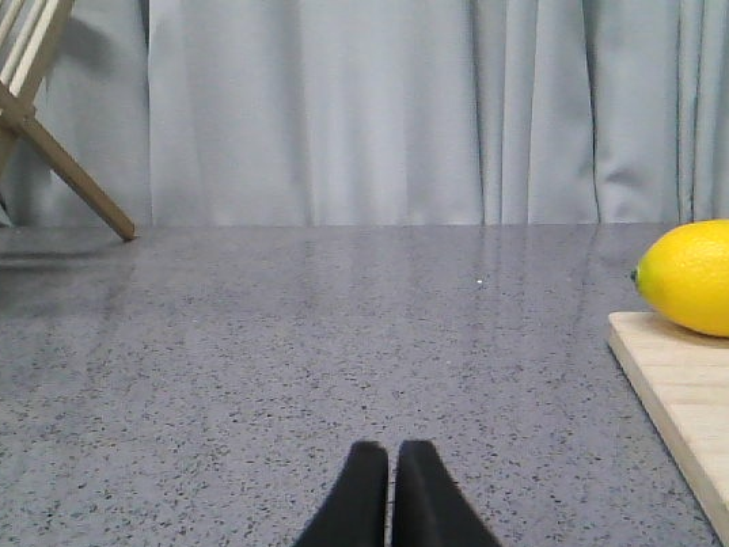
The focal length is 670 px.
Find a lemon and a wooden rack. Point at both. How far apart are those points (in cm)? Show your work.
Lemon: at (722, 277), depth ≈ 34.5 cm
Wooden rack: at (7, 37), depth ≈ 58.1 cm
Difference in the image plane ≈ 54.4 cm
Depth difference = 58.1 - 34.5 = 23.6 cm
Distance = √(difference in the image plane² + depth difference²) = √(54.4² + 23.6²) = 59.3 cm
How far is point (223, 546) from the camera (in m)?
0.251
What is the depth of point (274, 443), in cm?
31.7
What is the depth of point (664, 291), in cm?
36.2
